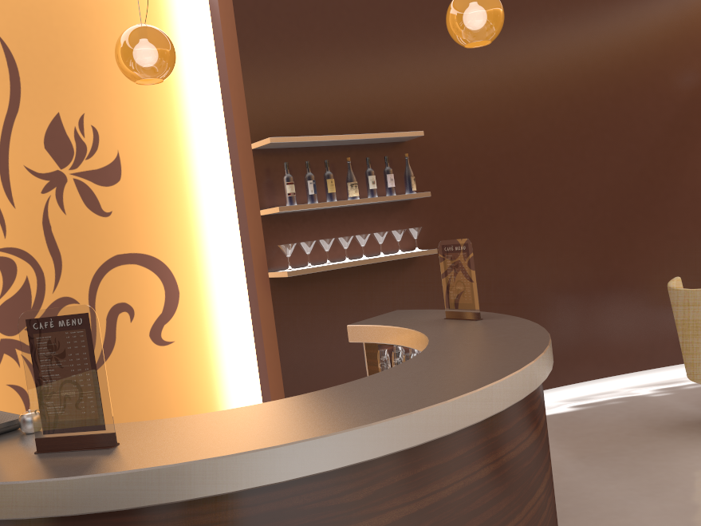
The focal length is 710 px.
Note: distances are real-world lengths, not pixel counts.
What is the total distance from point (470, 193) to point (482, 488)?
3673 mm

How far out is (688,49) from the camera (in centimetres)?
609

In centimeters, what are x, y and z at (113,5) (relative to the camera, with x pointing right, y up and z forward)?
(-164, 178, 493)

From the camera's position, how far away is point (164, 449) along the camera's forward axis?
6.32 feet

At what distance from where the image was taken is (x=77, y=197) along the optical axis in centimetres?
468

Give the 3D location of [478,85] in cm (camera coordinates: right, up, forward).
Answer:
(103, 141, 566)

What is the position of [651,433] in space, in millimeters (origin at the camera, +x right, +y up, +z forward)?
(2055, -1161, 4804)

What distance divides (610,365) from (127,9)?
4.74 m

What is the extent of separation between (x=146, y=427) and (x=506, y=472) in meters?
1.17

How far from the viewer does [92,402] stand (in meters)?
2.03

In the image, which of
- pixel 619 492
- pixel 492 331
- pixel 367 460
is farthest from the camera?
pixel 619 492

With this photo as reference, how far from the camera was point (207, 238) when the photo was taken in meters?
5.35

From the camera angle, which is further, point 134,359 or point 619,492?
point 134,359

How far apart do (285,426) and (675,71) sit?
5.47 metres

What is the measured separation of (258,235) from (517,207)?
2.22 meters

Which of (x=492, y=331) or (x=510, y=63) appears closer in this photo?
(x=492, y=331)

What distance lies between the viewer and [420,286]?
5.45 m

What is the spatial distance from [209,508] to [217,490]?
86 millimetres

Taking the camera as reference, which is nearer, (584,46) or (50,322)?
(50,322)

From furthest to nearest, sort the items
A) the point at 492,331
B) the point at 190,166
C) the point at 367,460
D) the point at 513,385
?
the point at 190,166, the point at 492,331, the point at 513,385, the point at 367,460

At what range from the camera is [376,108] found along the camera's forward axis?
529 centimetres

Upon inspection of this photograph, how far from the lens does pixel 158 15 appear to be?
17.0 feet

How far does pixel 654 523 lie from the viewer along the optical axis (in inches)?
137
